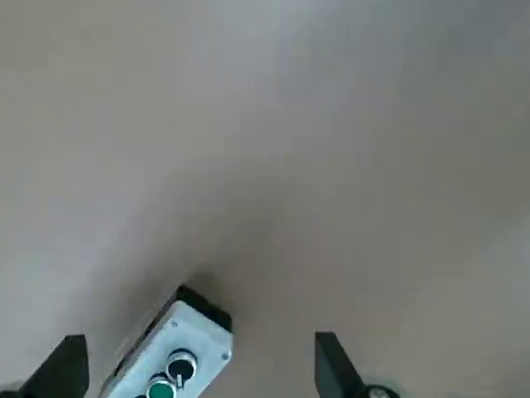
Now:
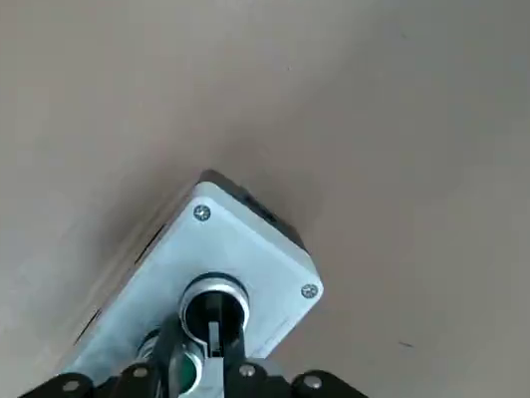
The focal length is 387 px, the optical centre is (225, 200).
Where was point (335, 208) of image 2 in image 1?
[250, 305]
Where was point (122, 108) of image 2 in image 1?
[137, 256]
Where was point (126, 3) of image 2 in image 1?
[139, 207]
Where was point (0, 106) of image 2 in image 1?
[73, 254]
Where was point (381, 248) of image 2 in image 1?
[277, 325]
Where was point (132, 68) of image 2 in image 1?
[142, 237]
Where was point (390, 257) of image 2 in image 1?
[282, 330]
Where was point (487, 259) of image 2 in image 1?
[336, 330]
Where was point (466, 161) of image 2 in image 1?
[318, 281]
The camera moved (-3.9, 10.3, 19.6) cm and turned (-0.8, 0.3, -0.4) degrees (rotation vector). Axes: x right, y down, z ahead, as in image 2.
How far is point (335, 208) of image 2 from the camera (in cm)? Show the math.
In image 1: (250, 305)
Lens distortion: small
Without the rotation = (250, 305) rotated by (0.8, -0.3, 0.4) degrees = (247, 299)
Disparity in y = 299 - 208 = 91 px
Pixels from centre = 299 - 200 = 99 px
Depth = (focal length * move down - pixels from centre * move ahead) / disparity = (387 * 10.3 - 99 * 19.6) / 91 = (3986.1 - 1940.4) / 91 = 2045.7 / 91 = 22.5 cm
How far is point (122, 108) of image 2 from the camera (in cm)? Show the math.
In image 1: (137, 256)
Lens distortion: small
Without the rotation = (137, 256) rotated by (0.8, -0.3, 0.4) degrees = (135, 250)
Disparity in y = 250 - 108 = 142 px
Pixels from centre = 250 - 200 = 50 px
Depth = (focal length * move down - pixels from centre * move ahead) / disparity = (387 * 10.3 - 50 * 19.6) / 142 = (3986.1 - 980) / 142 = 3006.1 / 142 = 21.2 cm
